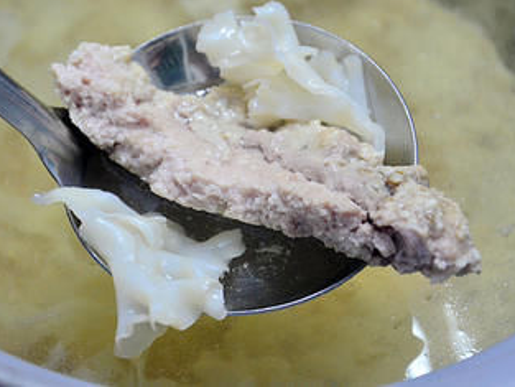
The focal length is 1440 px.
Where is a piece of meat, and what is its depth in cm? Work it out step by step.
Position in the image: (265, 168)
Endpoints: (58, 83), (479, 257)
Size in pixels = sqrt((479 - 58)^2 + (257 - 83)^2) = 456 px
Physical size: about 9.0 cm
Distance from the camera = focal length * physical size / size in pixels = 1440 * 9.0 / 456 = 28.4 cm
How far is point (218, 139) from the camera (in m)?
0.294
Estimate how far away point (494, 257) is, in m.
0.308
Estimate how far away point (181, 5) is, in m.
0.353
